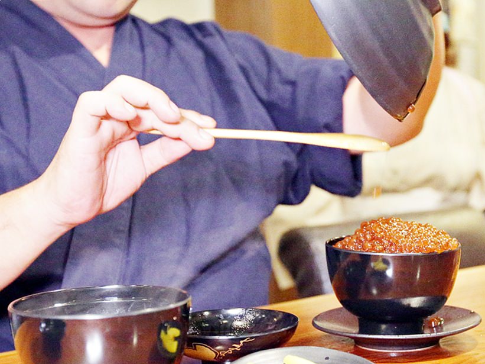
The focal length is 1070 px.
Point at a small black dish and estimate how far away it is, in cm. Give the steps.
Pixel: (397, 341)
Opposite edges: (314, 327), (481, 321)
Span in the image = √((481 - 314)² + (327 - 321)²) = 167 px
Real span ≈ 13.9 cm
Distance from the camera = focal length × real span / span in the image = 1070 × 13.9 / 167 = 89.1 cm
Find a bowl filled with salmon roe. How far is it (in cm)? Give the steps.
Pixel: (393, 270)
Opposite edges: (329, 274), (458, 266)
Span in the image = √((458 - 329)² + (274 - 266)²) = 129 px
Real span ≈ 10.6 cm
Distance from the camera = focal length × real span / span in the image = 1070 × 10.6 / 129 = 87.9 cm
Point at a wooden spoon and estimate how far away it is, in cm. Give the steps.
Pixel: (303, 138)
Opposite edges: (147, 131), (389, 145)
Span in the image = √((389 - 147)² + (145 - 131)²) = 242 px
Real span ≈ 20.8 cm
Distance from the camera = focal length × real span / span in the image = 1070 × 20.8 / 242 = 92.0 cm
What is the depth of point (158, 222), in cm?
117.1
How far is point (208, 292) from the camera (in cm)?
118.6
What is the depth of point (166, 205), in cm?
118.2
